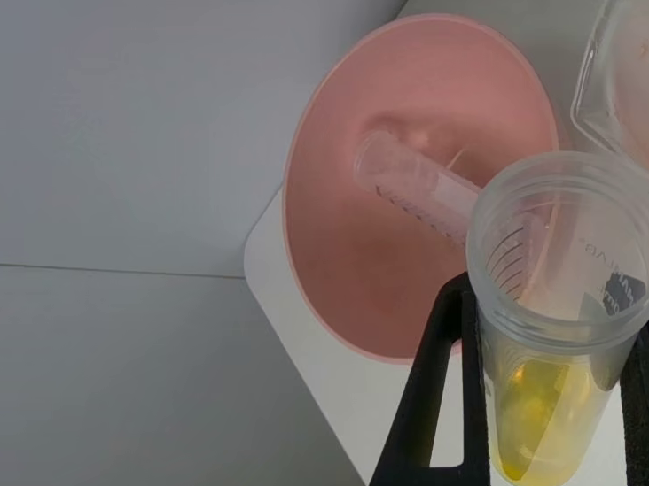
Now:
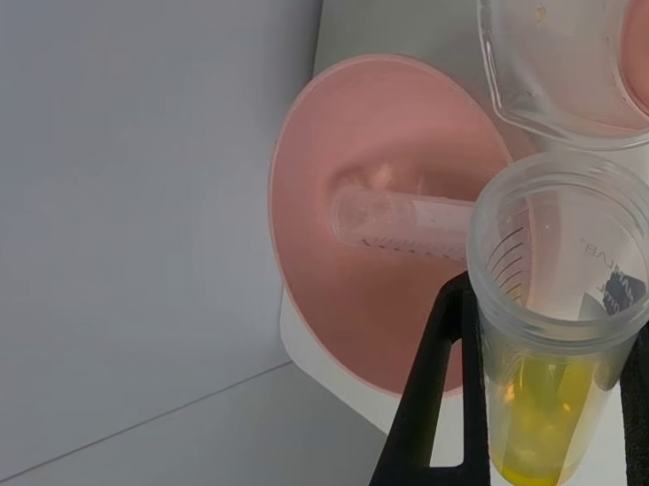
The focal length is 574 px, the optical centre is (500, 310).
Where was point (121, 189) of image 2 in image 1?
[165, 35]
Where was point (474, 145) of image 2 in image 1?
[519, 148]
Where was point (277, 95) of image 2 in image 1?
[353, 22]
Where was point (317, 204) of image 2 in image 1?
[348, 136]
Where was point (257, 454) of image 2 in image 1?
[168, 352]
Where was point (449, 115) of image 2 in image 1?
[510, 110]
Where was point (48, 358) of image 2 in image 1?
[10, 160]
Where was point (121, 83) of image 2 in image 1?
out of view
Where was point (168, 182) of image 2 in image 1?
[213, 51]
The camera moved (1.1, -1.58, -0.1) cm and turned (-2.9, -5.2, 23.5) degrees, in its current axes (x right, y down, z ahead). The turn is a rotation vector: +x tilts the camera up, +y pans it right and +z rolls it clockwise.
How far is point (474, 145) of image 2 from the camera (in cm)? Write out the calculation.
Same point in image 1: (519, 148)
Lens distortion: small
With the camera's turn undone = (519, 148) rotated by (2.9, 5.2, -23.5) degrees = (497, 112)
Disparity in y = 112 - 145 = -33 px
Pixels from centre = 112 - 310 = -198 px
Depth = (focal length * move down - pixels from centre * move ahead) / disparity = (574 * (-1.58) - (-198) * (-0.1)) / (-33) = (-906.92 - 19.8) / (-33) = -926.72 / (-33) = 28.1 cm
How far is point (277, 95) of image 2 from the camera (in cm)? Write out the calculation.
Same point in image 1: (353, 22)
Lens distortion: small
With the camera's turn undone = (353, 22) rotated by (2.9, 5.2, -23.5) degrees = (296, 67)
Disparity in y = 67 - 95 = -28 px
Pixels from centre = 67 - 310 = -243 px
Depth = (focal length * move down - pixels from centre * move ahead) / disparity = (574 * (-1.58) - (-243) * (-0.1)) / (-28) = (-906.92 - 24.3) / (-28) = -931.22 / (-28) = 33.3 cm
